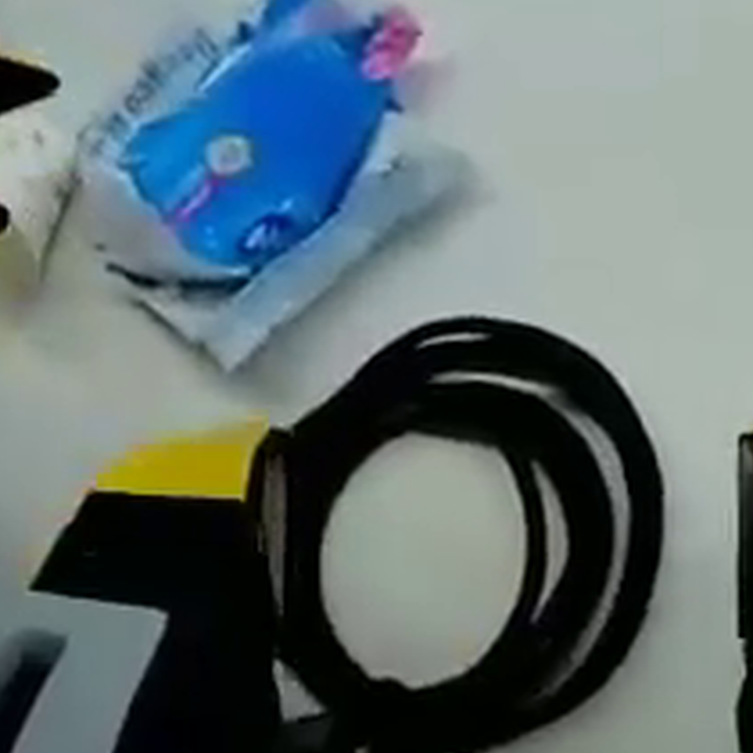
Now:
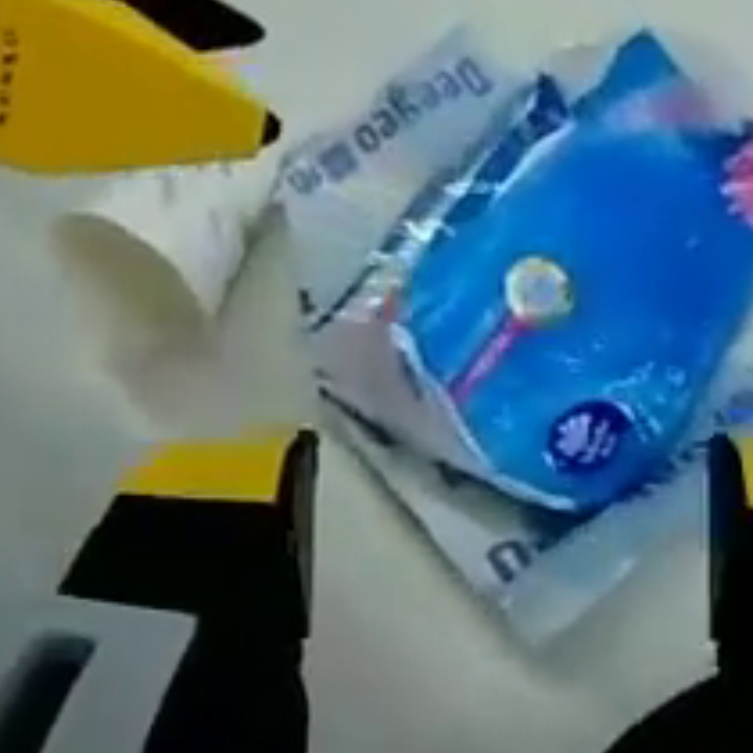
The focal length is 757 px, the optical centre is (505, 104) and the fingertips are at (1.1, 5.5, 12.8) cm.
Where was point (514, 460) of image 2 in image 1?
[213, 257]
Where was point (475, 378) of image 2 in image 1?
[186, 214]
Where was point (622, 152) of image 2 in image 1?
[287, 56]
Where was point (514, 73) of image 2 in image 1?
[226, 30]
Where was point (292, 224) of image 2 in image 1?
[85, 177]
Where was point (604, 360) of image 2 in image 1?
[275, 189]
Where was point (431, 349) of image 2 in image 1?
[155, 199]
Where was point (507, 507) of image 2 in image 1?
[218, 295]
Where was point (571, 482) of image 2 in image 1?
[250, 261]
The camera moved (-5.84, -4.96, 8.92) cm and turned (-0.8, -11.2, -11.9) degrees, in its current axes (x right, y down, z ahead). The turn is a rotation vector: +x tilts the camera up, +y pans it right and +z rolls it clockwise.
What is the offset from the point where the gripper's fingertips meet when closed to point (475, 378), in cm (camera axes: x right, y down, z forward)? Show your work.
In image 1: (186, 214)
Lens distortion: noticeable, but triangulation still works here
Without the rotation = (186, 214) rotated by (0.8, 11.2, 11.9) degrees = (335, 148)
Disparity in y = 148 − 378 = -230 px
Pixels from centre = 148 − 104 = 44 px
Depth = (focal length × move down − pixels from centre × move ahead) ÷ disparity = (757 × (-4.96) − 44 × 8.92) ÷ (-230) = (-3754.72 − 392.48) ÷ (-230) = -4147.2 ÷ (-230) = 18.0 cm
Right of the camera ≈ -0.8 cm
Down from the camera ≈ 6.8 cm
Offset = (right, down, depth) − fingertips = (-0.8, 6.8, 18.0) − (1.1, 5.5, 12.8) = (-1.9, 1.3, 5.2) cm
Between the fingers? no
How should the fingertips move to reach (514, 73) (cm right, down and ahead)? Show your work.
In image 1: (226, 30)
Lens distortion: too large to triangulate
Depth by eye ≈ 30.4 cm
Right of the camera = (x − centre x) × depth ÷ focal length = (514 − 505) × 30.4 ÷ 757 = 0.4 cm
Down from the camera = (y − centre y) × depth ÷ focal length = (73 − 104) × 30.4 ÷ 757 = -1.2 cm
Offset = (right, down, depth) − fingertips = (0.4, -1.2, 30.4) − (1.1, 5.5, 12.8) = (-0.7, -6.7, 17.6) cm
Between the fingers? no
